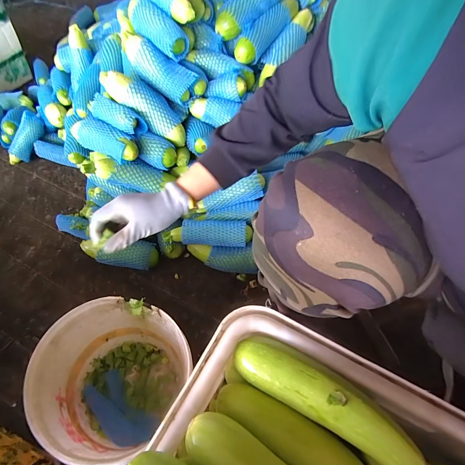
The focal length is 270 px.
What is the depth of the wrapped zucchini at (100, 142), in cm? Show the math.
Edges: (73, 124), (137, 156)
Physical size ≈ 19.3 cm
Size in the image = √((137 − 73)² + (156 − 124)²) = 72 px
Depth = focal length × physical size ÷ size in the image = 270 × 19.3 ÷ 72 = 72.4 cm
